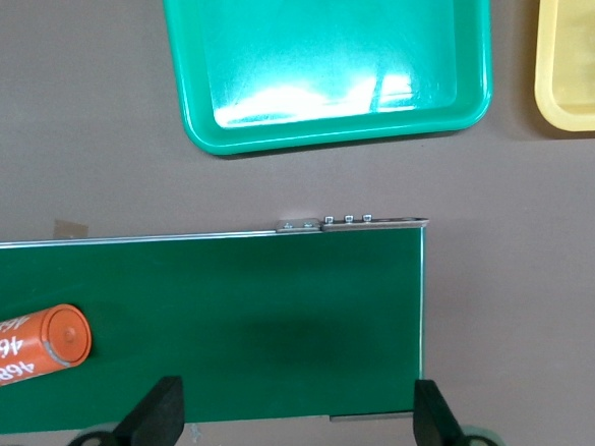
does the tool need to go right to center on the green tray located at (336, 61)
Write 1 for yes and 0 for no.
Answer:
1
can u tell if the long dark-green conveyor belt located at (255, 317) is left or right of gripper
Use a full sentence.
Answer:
To grasp the long dark-green conveyor belt located at (255, 317), the jaws have to slide left.
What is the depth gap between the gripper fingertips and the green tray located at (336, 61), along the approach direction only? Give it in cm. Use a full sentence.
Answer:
The along-axis distance from the fingertips to the green tray located at (336, 61) works out to 19.2 cm.
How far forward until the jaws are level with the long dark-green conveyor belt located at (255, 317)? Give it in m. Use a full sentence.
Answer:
Projected onto the approach axis, the distance from the fingertips to the long dark-green conveyor belt located at (255, 317) comes to 0.136 m.
